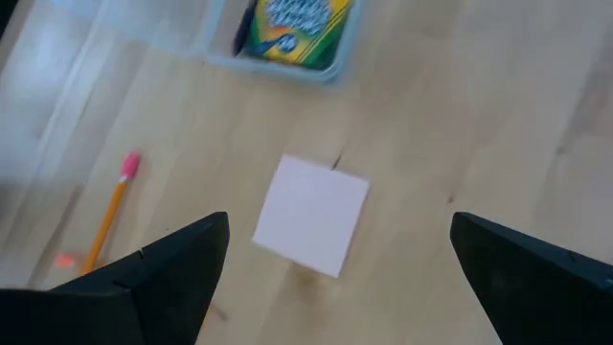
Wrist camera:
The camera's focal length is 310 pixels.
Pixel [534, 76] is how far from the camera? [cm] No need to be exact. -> Roughly 22 cm.
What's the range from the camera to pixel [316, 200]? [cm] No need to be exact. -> Roughly 25 cm.
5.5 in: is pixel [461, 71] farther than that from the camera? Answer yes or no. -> Yes.
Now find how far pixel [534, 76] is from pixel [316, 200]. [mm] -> Roughly 182 mm.
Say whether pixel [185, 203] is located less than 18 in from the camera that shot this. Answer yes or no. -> Yes.
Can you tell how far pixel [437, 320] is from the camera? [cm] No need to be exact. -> Roughly 21 cm.
